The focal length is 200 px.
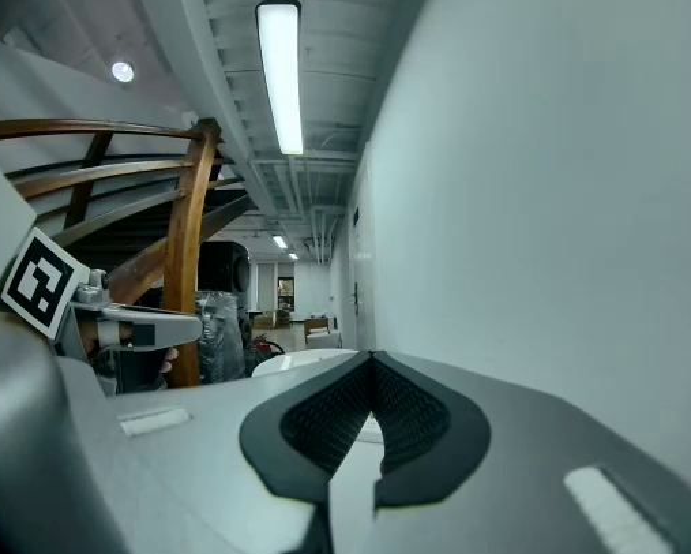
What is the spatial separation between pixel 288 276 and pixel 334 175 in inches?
114.22

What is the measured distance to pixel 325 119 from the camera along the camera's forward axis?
1.475 metres

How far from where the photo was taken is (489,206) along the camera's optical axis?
1.113ft

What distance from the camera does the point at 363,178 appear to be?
1.508m

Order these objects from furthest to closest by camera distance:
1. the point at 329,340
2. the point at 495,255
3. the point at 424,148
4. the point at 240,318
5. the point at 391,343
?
the point at 329,340, the point at 240,318, the point at 391,343, the point at 424,148, the point at 495,255

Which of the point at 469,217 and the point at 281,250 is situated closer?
the point at 469,217

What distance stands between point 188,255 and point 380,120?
143.2 centimetres

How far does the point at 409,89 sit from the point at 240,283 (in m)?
2.678

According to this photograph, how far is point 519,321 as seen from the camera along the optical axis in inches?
11.35

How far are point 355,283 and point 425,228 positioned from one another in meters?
1.468

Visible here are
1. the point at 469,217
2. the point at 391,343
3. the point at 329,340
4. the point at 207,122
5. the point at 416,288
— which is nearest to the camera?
the point at 469,217

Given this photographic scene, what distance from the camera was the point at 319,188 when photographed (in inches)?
95.52

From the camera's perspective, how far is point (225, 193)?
2644 mm

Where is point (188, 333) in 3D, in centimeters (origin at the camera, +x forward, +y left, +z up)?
(18.0, 15.3, -5.8)

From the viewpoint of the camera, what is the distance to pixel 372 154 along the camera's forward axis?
1.206 meters

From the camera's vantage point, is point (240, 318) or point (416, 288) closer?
point (416, 288)

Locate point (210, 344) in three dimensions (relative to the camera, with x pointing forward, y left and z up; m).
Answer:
(1.516, 1.075, -0.550)

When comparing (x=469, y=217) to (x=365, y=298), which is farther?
(x=365, y=298)

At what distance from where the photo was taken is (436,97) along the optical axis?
443mm

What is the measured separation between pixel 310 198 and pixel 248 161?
3.143 ft

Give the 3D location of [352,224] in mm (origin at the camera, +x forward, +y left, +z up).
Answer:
(2077, -64, 539)

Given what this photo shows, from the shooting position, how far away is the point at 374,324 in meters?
1.341

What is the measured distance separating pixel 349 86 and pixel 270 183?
174.9cm
